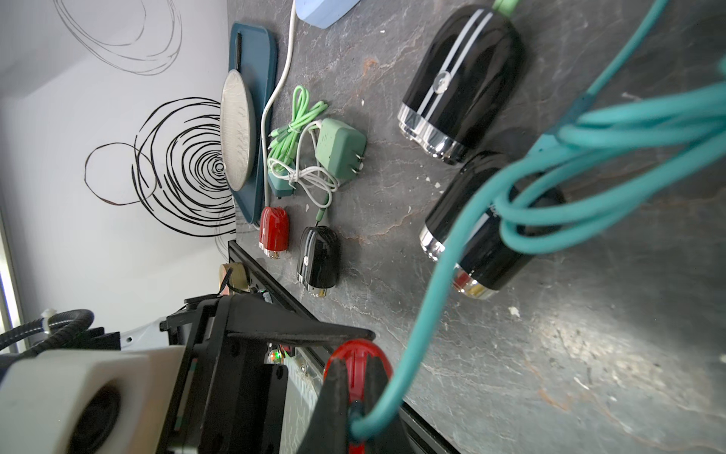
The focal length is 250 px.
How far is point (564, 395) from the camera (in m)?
0.134
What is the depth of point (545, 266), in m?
0.136
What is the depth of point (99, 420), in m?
0.080
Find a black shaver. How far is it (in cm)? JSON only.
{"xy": [465, 79], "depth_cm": 13.0}
